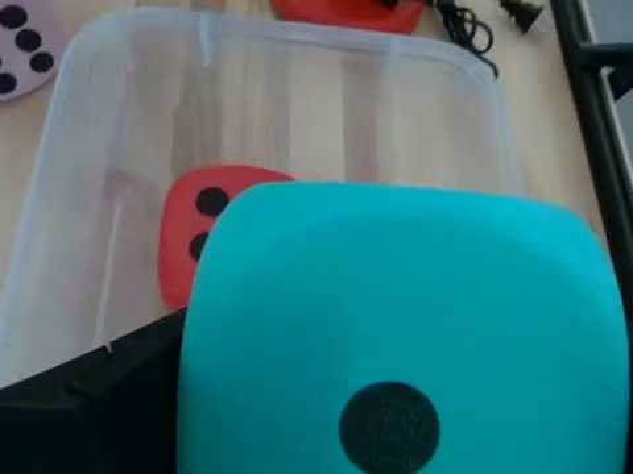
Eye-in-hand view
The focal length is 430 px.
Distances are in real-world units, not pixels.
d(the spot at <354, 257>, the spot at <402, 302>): 0.011 m
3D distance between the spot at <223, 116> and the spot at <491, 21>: 0.281 m
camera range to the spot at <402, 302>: 0.069 m
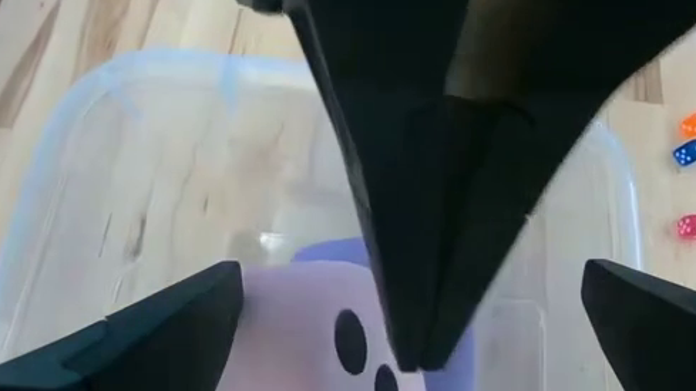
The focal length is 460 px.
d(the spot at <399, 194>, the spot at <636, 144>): 0.314 m
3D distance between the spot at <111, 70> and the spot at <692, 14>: 0.157 m
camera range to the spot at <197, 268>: 0.284 m
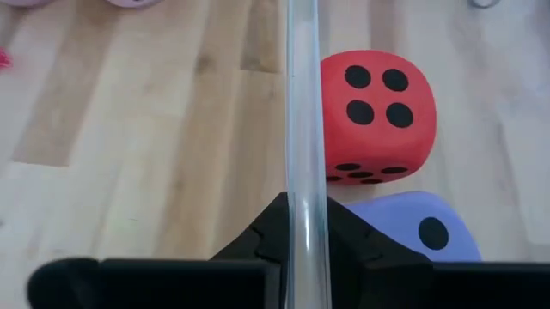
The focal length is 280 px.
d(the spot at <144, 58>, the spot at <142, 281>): 0.284 m
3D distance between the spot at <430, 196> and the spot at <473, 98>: 0.183 m
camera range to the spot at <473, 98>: 0.282 m
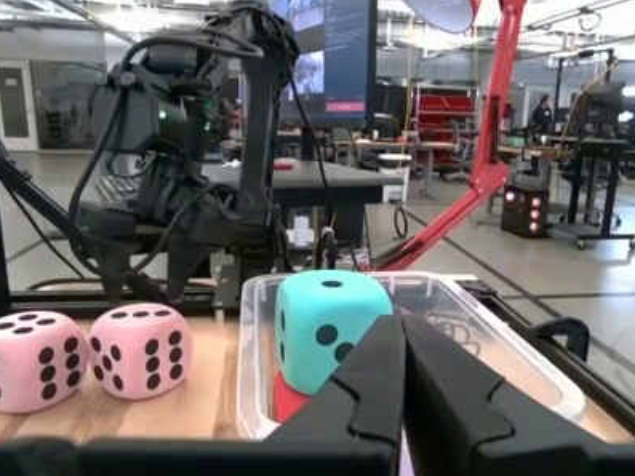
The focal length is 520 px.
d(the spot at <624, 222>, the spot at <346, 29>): 5.107 m
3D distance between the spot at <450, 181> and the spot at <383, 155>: 1.278 m
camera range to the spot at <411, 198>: 5.533 m
